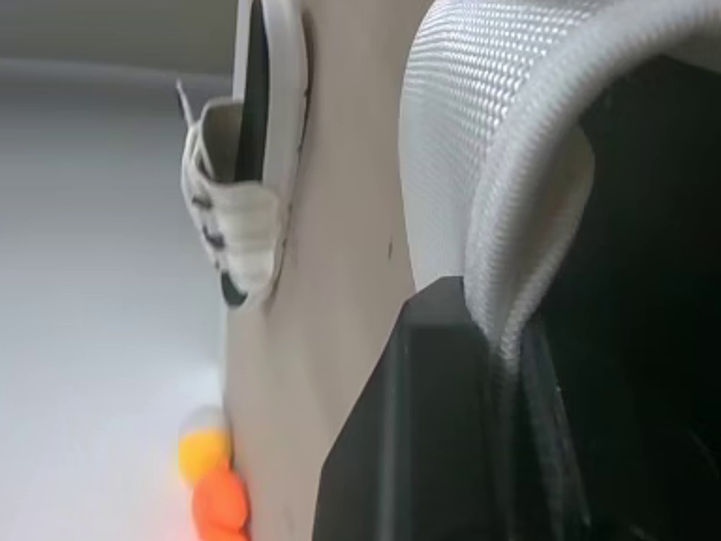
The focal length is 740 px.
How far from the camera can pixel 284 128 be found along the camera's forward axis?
1.693 ft

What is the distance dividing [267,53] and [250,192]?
0.340 feet

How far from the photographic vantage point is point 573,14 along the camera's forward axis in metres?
0.075

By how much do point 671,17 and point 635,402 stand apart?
3.5 centimetres

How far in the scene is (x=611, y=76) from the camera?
0.219 feet

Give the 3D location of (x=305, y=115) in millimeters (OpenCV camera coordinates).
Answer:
(-38, -108, 517)

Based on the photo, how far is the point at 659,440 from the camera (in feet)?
0.200

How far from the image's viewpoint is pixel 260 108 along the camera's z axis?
0.515 metres

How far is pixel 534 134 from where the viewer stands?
0.070m

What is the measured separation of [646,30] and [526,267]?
2.5 cm

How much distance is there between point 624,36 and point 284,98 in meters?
0.453

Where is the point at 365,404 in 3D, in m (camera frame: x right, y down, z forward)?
(0.001, 0.012, 0.068)

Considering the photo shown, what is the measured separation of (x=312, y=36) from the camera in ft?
1.658

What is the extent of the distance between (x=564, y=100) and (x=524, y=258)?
0.016m

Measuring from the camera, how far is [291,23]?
492 millimetres

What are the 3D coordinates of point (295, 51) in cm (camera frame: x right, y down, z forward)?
(-4.2, -14.5, 49.2)

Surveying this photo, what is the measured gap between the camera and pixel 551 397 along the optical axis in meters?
0.065
